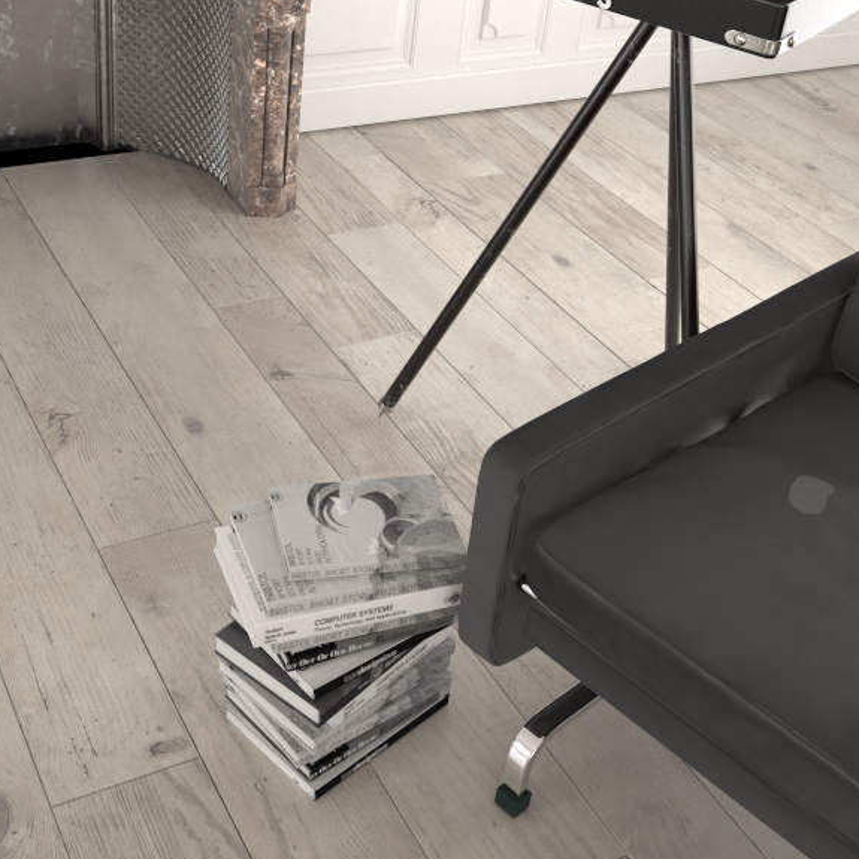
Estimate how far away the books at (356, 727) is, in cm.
196.0
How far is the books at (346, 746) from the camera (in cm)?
197.3
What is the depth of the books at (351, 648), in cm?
187.8
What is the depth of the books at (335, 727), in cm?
193.6
